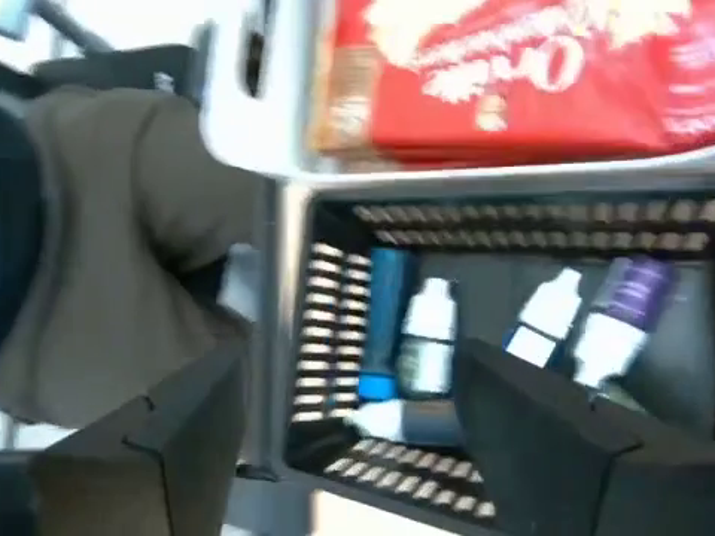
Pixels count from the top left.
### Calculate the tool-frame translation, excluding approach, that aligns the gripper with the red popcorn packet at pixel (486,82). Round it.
2 in to the right and 2 in up.

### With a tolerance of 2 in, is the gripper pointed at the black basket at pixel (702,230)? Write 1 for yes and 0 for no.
0

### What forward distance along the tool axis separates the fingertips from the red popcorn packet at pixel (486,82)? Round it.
About 4 in.

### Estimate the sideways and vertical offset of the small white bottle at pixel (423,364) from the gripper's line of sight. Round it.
2 in to the right and 2 in down.

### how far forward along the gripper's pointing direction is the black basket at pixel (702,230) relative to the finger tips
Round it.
About 2 in.

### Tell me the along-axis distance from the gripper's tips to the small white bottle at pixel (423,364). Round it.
About 3 in.

